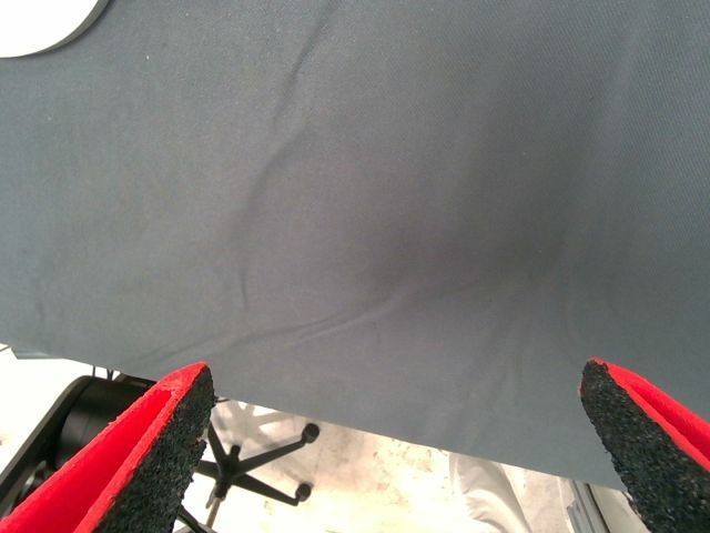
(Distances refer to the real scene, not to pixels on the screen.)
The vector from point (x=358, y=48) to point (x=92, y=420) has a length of 55.8 cm.
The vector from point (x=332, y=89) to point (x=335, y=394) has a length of 17.9 cm.
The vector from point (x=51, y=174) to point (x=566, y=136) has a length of 24.1 cm.
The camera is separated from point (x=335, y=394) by 27.1 cm.
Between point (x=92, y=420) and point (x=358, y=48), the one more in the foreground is point (x=358, y=48).
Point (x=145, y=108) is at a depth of 18.8 cm.
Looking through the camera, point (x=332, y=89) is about 18.0 cm away.
